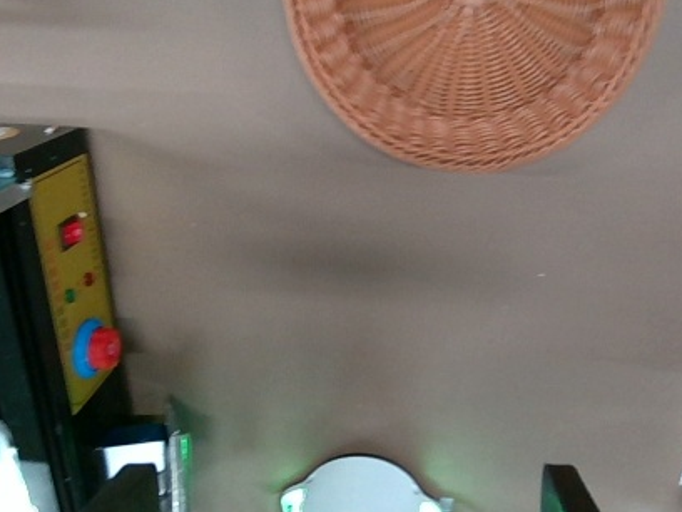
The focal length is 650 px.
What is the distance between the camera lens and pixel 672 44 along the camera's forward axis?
532mm

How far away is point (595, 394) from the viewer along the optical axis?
68.0 centimetres

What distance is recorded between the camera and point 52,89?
24.86 inches

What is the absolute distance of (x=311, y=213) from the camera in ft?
2.111

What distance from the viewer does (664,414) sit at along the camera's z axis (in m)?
0.678

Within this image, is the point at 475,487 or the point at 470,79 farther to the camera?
the point at 475,487

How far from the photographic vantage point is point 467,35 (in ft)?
1.792

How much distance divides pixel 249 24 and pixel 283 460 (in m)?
0.486

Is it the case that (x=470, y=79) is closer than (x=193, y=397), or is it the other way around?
(x=470, y=79)

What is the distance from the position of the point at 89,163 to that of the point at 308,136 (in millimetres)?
216

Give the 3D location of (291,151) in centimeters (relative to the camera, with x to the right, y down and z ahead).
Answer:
(-4.5, -9.8, 62.1)

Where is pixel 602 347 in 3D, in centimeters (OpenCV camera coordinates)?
(27.5, 9.6, 65.7)

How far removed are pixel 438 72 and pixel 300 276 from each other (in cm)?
24.8

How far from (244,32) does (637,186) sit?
38.5cm

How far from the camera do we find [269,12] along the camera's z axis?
574 millimetres

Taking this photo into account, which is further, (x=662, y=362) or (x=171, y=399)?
(x=171, y=399)

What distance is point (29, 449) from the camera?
640 mm

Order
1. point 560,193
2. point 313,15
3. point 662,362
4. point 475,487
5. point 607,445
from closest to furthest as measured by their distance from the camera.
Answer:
point 313,15 < point 560,193 < point 662,362 < point 607,445 < point 475,487

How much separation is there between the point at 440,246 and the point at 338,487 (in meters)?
0.287

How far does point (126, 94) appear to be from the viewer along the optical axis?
0.622m

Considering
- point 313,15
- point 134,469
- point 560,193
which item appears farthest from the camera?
point 560,193

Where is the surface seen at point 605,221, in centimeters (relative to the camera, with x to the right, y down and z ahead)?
(25.5, -3.3, 60.3)

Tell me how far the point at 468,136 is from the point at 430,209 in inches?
3.65
